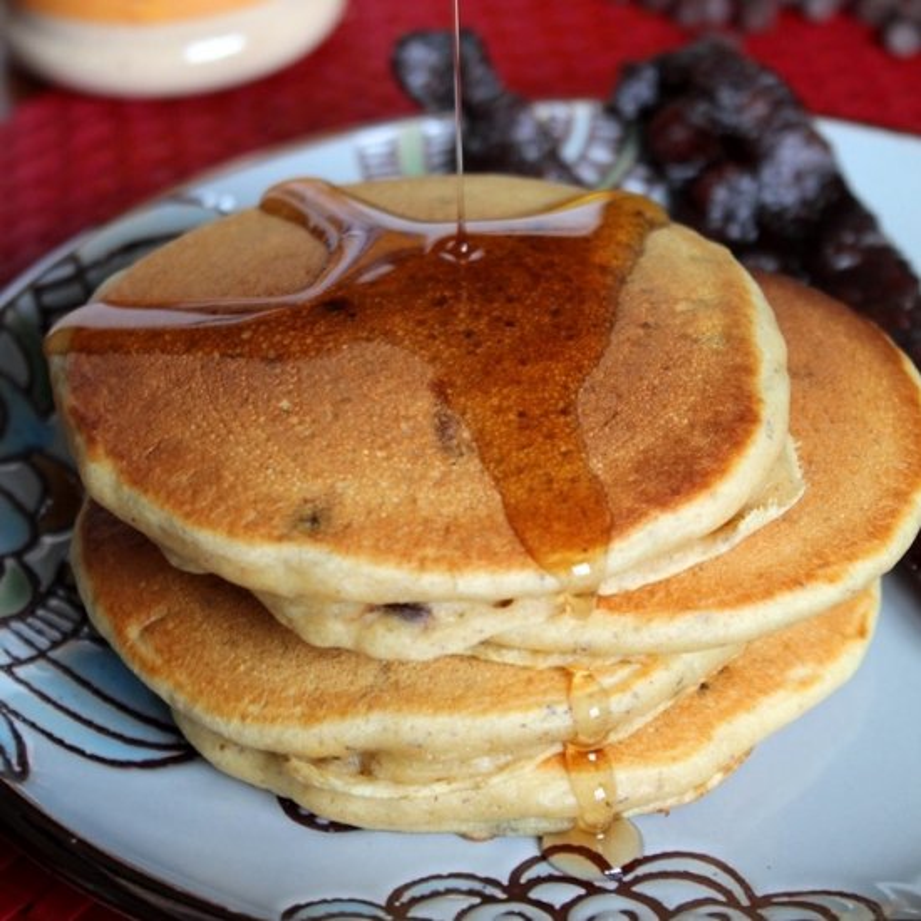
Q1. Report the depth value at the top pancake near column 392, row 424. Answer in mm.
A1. About 322 mm

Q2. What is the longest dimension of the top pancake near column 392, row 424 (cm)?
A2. About 10.3 cm

